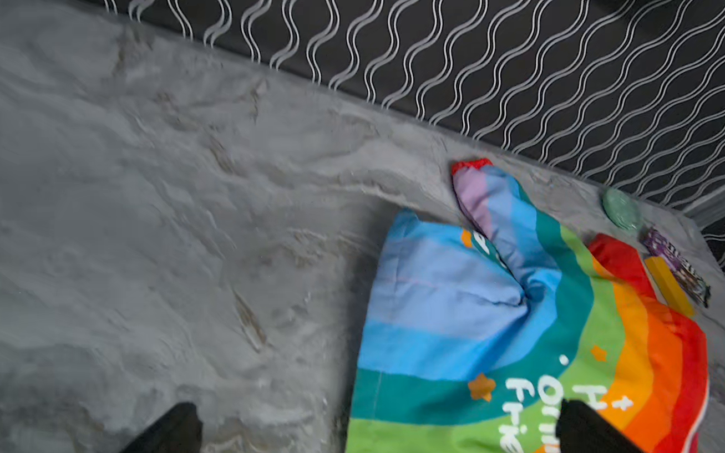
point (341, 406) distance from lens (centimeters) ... 30.7
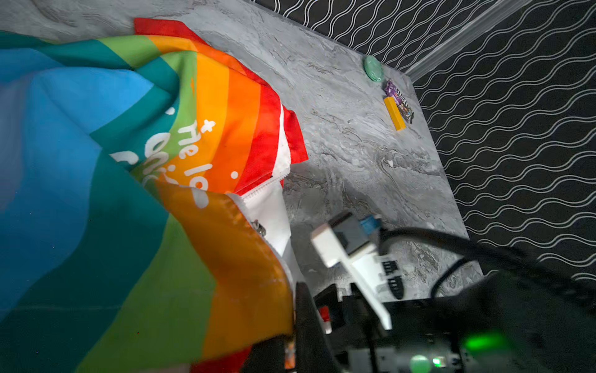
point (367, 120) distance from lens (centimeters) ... 50.4
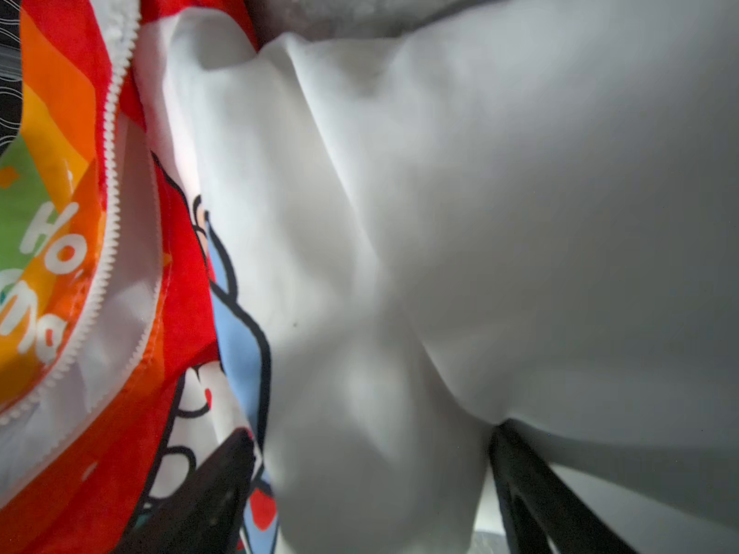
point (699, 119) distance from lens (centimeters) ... 6.2
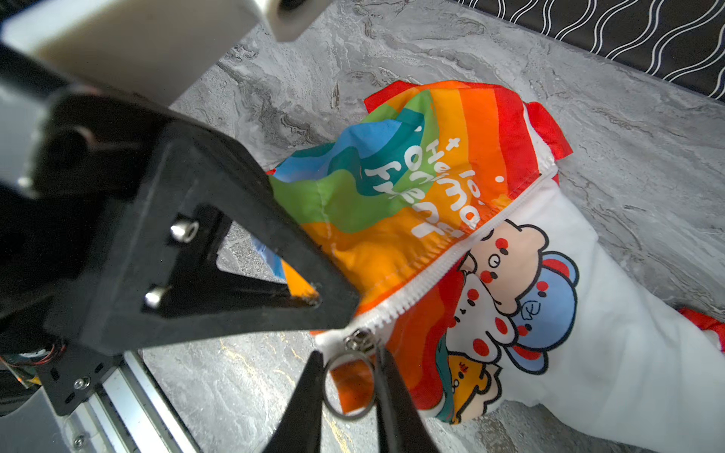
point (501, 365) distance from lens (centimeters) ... 22.0
